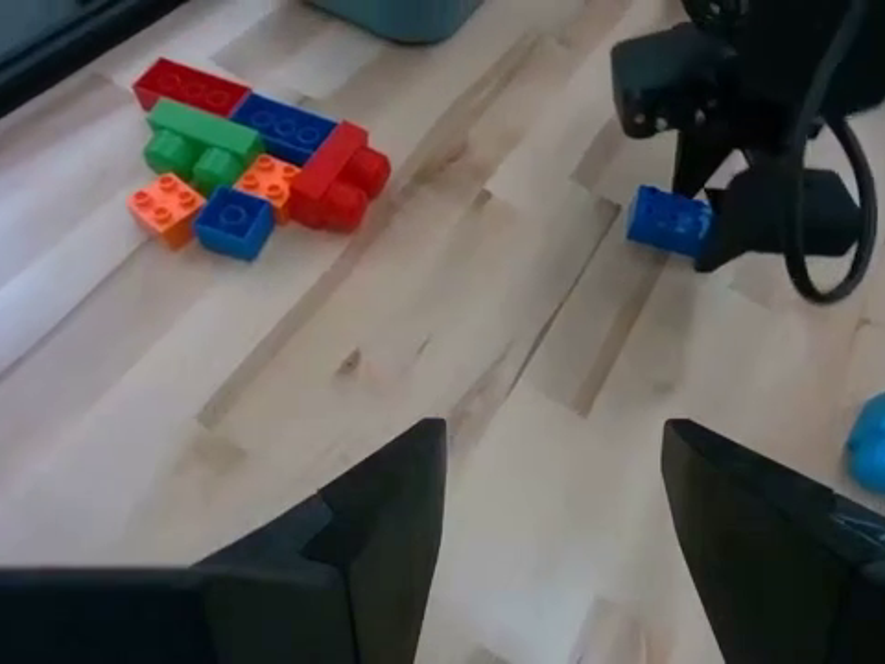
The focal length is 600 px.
Query: Would the orange block at pixel (168, 203) go between two walls 1.3 centimeters apart?
Result: No
Query: how long is the blue brick at pixel (295, 130) actually, not in the image
Report lengths in cm.
Result: 5.9
Query: How wide is the small blue block at pixel (233, 222), so I know how far to open the claw, in cm?
Result: 3.8
Query: Give the depth of the small blue block at pixel (233, 222) relative to the camera. Report lengths in cm.
Result: 34.3
Query: What distance is the orange block at pixel (168, 203) from the camera at, in cm?
Result: 33.6
